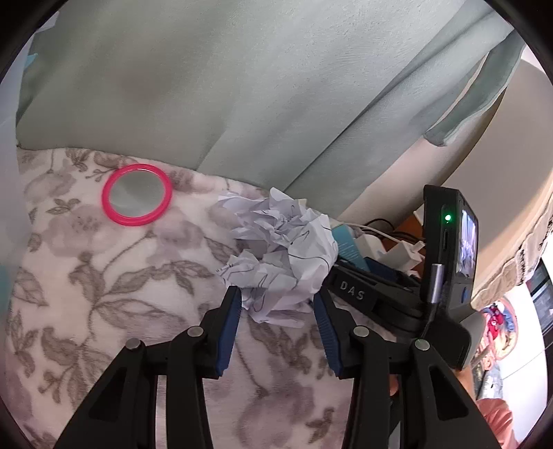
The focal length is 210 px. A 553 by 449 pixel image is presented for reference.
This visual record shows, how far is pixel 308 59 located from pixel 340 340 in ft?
0.593

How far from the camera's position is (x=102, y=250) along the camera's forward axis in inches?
4.67

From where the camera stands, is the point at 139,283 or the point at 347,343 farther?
the point at 139,283

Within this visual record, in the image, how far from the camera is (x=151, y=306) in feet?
0.389

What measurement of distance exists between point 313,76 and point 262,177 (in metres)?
0.123

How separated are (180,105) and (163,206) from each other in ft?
0.311

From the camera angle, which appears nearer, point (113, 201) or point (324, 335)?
point (324, 335)

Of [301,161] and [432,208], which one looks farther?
[301,161]

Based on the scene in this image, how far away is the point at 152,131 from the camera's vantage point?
163 mm

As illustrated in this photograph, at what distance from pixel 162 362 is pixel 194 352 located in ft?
0.051

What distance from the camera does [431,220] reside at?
0.346 ft

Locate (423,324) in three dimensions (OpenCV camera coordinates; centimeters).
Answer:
(8.6, 5.1, 9.2)

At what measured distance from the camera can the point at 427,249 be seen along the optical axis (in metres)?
0.105

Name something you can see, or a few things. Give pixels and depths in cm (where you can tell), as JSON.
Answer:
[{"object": "floral cloth", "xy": [103, 294], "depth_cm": 10.2}, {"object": "round mirror", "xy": [136, 194]}, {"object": "loose white ball", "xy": [282, 256]}]

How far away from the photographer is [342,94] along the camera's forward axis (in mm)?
144

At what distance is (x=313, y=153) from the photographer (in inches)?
8.03

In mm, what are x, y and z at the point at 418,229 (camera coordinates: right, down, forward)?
(227, -11, 281)

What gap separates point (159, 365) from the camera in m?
0.063
